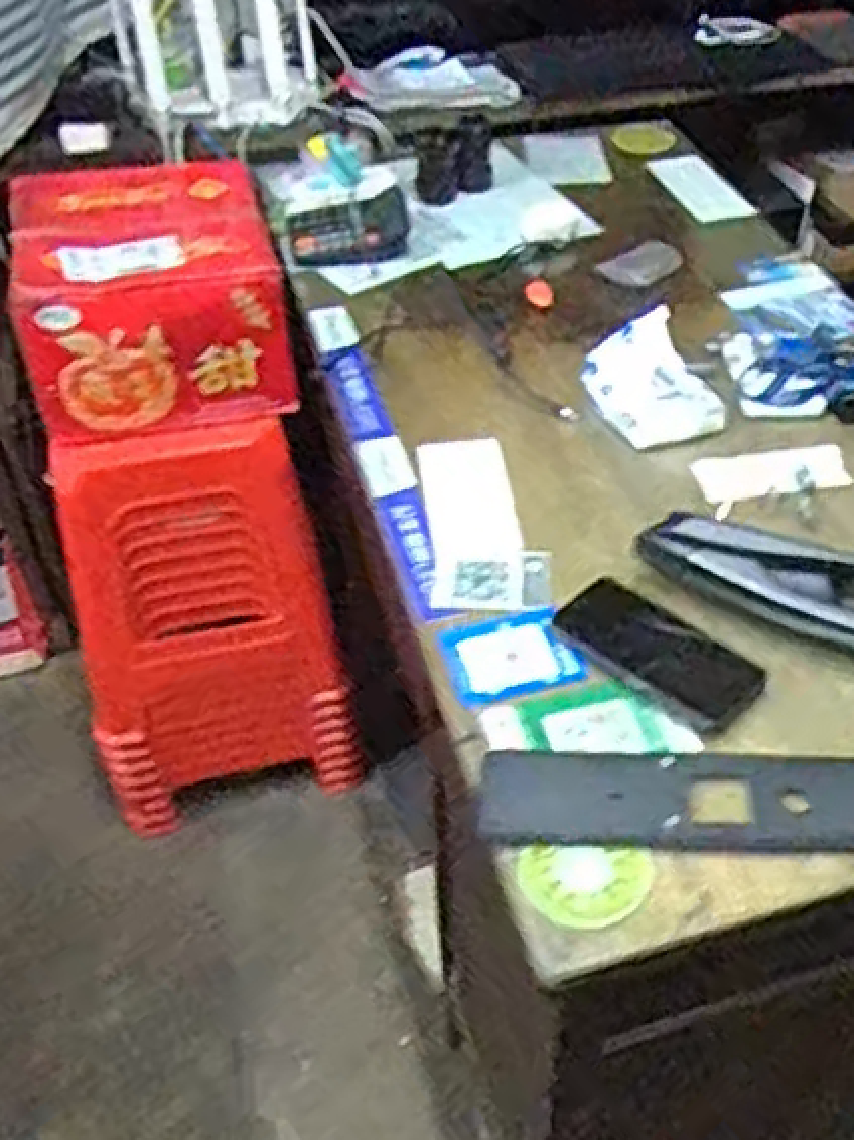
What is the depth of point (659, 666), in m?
0.893
